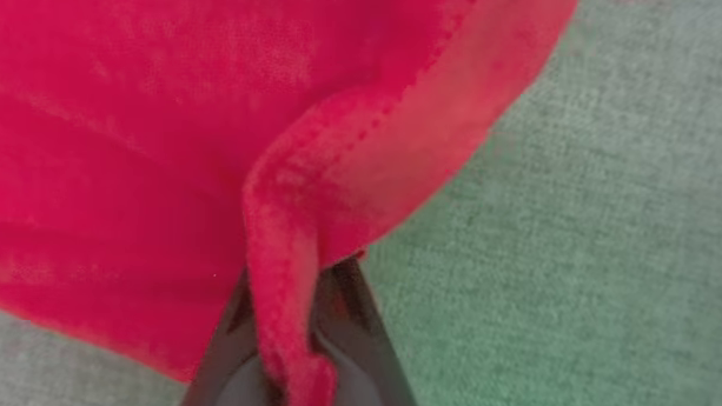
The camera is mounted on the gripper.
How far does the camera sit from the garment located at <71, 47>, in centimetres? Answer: 9.3cm
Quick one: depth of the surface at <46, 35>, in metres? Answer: 0.092m
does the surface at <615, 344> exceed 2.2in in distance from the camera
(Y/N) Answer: Y
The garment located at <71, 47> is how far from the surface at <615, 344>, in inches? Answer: 4.3in
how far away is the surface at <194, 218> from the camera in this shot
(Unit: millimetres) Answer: 99mm
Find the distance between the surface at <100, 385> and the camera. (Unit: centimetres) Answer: 10.3cm
